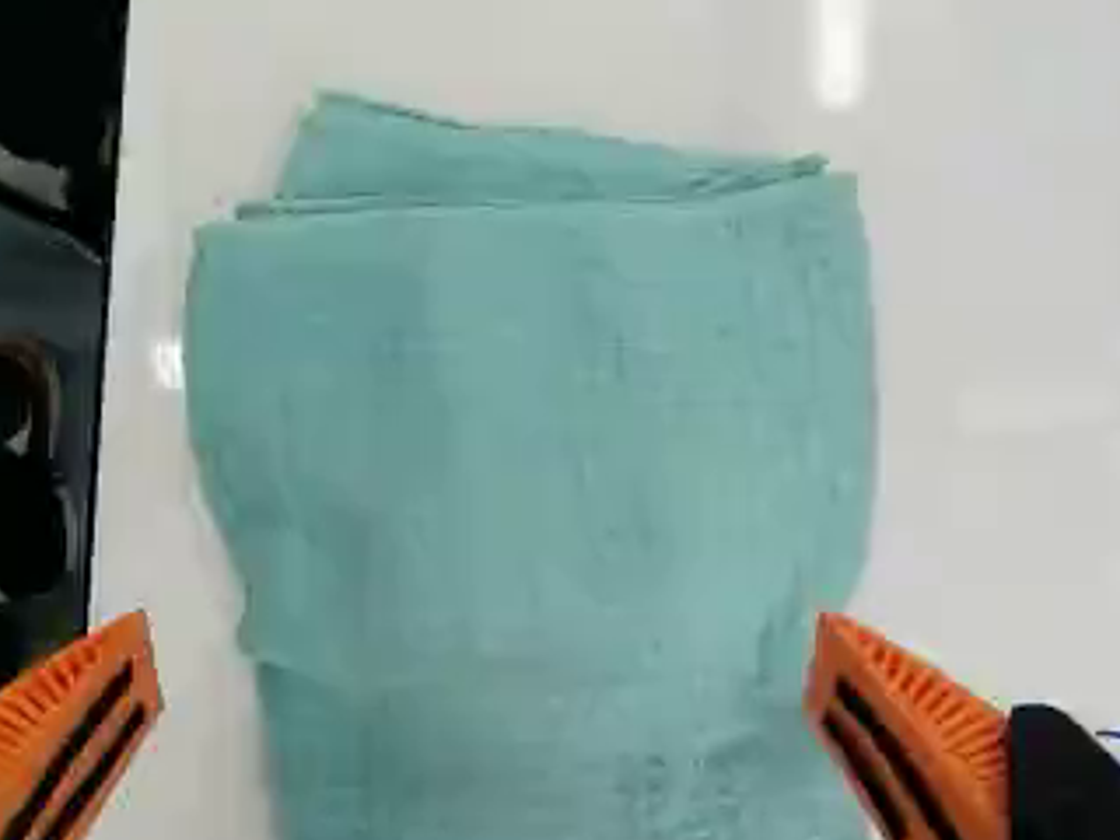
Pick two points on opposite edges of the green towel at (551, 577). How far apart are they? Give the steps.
Actual span: about 16.6 cm
Edges: (243, 577), (852, 577)
Span in the image = 852 - 243 = 609 px
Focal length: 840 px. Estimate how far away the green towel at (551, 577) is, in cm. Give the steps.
Depth = focal length * actual span / span in the image = 840 * 16.6 / 609 = 22.9 cm
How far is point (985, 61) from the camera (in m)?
0.26
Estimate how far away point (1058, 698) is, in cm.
24.6
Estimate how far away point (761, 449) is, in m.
0.23
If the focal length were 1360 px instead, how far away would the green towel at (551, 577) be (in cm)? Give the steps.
Depth = focal length * actual span / span in the image = 1360 * 16.6 / 609 = 37.1 cm
